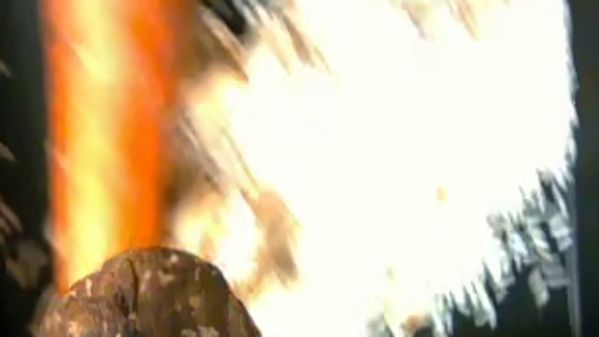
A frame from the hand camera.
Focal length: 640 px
### From the viewpoint of this shot, is the orange carrot near (113, 69) under 30 centimeters away? Yes or no?
yes

### What's the distance from my viewpoint to point (160, 209)? (Unit: centimetres) Just the number.
16

### At what distance from the camera does point (489, 28) appear? (Unit: centimetres) Just the number.
19

### Along the viewing direction, how far away is point (418, 176)? (Unit: centimetres) Just the number.
18

